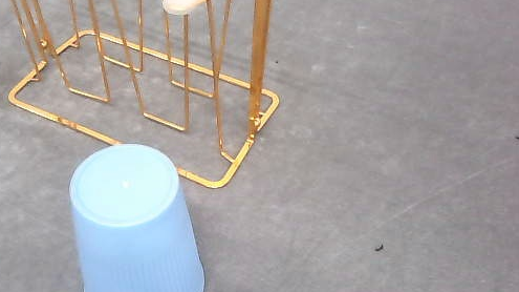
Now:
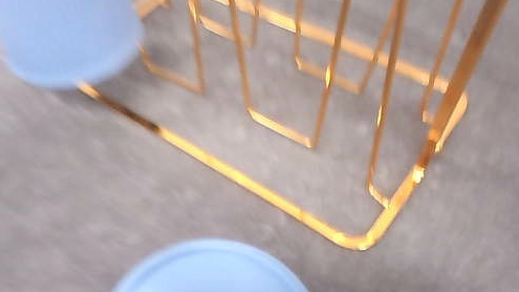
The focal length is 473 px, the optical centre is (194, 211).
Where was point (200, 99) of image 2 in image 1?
[108, 107]
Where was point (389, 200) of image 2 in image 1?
[234, 158]
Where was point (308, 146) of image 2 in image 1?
[182, 131]
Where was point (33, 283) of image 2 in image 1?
[0, 230]
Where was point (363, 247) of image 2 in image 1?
[220, 186]
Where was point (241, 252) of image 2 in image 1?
[138, 147]
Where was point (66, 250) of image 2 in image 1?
[22, 208]
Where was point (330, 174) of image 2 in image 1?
[198, 147]
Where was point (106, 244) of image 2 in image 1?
[51, 201]
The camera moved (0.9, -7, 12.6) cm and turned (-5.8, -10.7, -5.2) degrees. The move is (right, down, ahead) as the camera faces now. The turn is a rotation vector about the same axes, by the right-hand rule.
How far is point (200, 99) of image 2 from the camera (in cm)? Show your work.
In image 1: (108, 107)
Lens distortion: small
Corrected for the turn = (108, 107) rotated by (5.8, 10.7, 5.2) degrees = (208, 54)
Parallax in y = 54 - 99 = -45 px
Pixels from centre = 54 - 211 = -157 px
Depth = (focal length * move down - pixels from centre * move ahead) / parallax = (473 * (-7) - (-157) * 12.6) / (-45) = (-3311 - (-1978.2)) / (-45) = -1332.8 / (-45) = 29.6 cm
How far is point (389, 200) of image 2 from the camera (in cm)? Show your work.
In image 1: (234, 158)
Lens distortion: small
Corrected for the turn = (234, 158) rotated by (5.8, 10.7, 5.2) degrees = (334, 114)
Parallax in y = 114 - 200 = -86 px
Pixels from centre = 114 - 211 = -97 px
Depth = (focal length * move down - pixels from centre * move ahead) / parallax = (473 * (-7) - (-97) * 12.6) / (-86) = (-3311 - (-1222.2)) / (-86) = -2088.8 / (-86) = 24.3 cm
